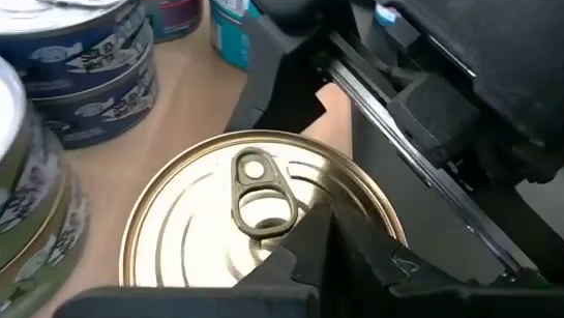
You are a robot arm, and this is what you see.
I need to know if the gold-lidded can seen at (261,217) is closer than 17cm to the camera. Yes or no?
yes
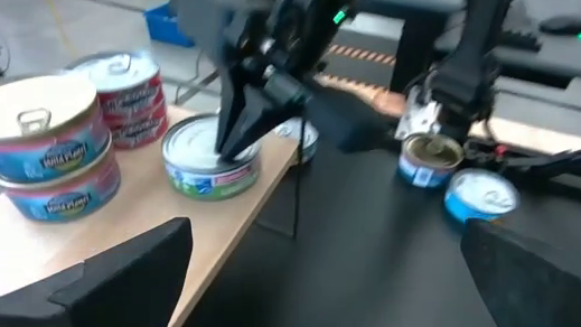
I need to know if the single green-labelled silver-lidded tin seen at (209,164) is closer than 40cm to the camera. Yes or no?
yes
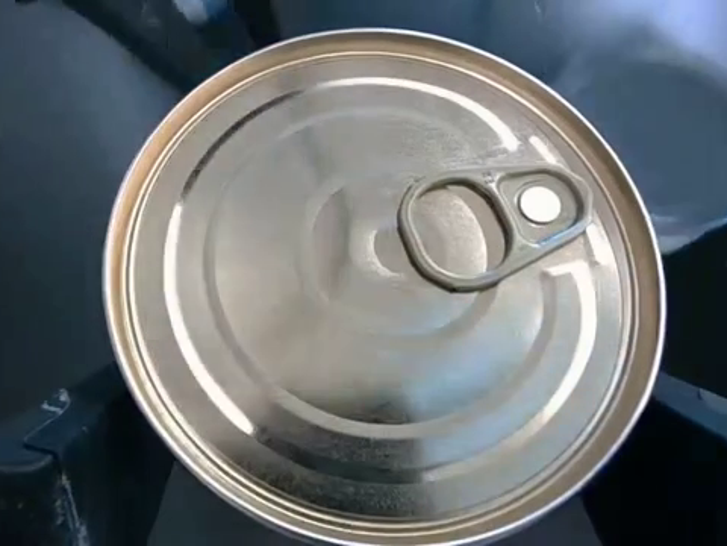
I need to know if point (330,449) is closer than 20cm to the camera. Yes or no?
yes
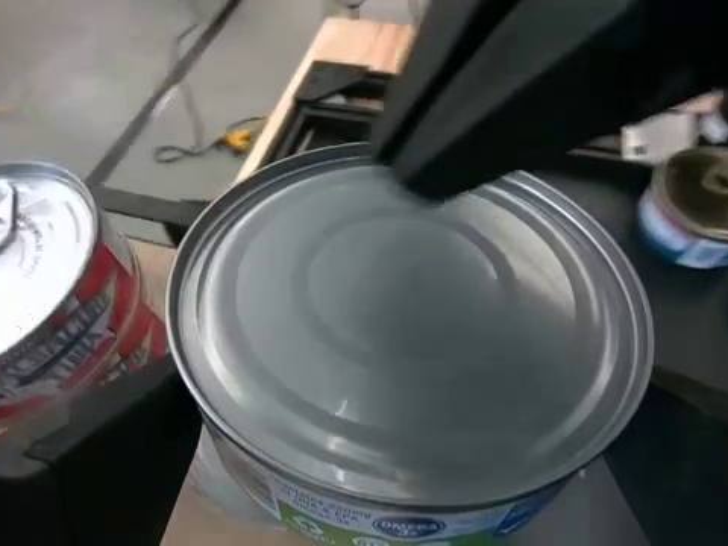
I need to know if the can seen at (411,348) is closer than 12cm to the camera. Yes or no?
yes
